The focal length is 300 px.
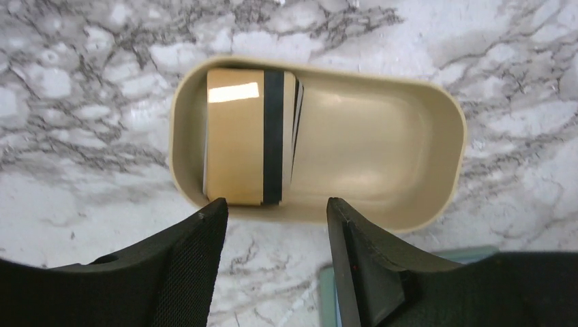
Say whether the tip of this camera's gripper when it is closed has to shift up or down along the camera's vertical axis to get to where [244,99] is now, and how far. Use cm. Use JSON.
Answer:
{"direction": "up", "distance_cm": 6.2}

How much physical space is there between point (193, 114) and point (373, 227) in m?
0.140

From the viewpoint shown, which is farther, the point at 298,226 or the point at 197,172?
the point at 298,226

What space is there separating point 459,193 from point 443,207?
0.203 ft

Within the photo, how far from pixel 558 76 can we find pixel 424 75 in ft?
0.361

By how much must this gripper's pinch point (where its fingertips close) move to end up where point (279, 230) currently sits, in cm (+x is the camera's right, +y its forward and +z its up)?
(-0.2, 9.4, -3.4)

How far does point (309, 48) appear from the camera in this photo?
0.217 metres

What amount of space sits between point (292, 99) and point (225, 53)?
6.6 cm

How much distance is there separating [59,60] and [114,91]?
0.135 ft

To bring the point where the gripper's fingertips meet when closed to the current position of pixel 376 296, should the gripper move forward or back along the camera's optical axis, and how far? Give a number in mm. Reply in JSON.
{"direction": "back", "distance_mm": 79}

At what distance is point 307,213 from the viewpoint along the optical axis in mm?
212

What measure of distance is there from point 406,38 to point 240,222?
191mm

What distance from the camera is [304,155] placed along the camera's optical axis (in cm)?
22.9

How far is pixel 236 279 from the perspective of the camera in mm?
249

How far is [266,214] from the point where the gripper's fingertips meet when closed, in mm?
52

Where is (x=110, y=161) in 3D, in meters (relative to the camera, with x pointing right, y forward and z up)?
(-0.138, 0.224, 0.005)

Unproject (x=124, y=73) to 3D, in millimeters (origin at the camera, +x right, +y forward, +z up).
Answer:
(-121, 212, 68)

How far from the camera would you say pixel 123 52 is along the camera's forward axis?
8.24 inches

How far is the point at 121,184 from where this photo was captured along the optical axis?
228 mm

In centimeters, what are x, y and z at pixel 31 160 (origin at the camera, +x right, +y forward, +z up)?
(-19.6, 22.0, 0.5)

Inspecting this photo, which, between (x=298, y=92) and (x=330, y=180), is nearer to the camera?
(x=298, y=92)

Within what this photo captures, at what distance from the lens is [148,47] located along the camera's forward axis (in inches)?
8.26

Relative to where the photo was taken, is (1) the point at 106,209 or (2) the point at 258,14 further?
(1) the point at 106,209

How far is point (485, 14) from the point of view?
0.220 m

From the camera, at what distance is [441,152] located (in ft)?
0.693
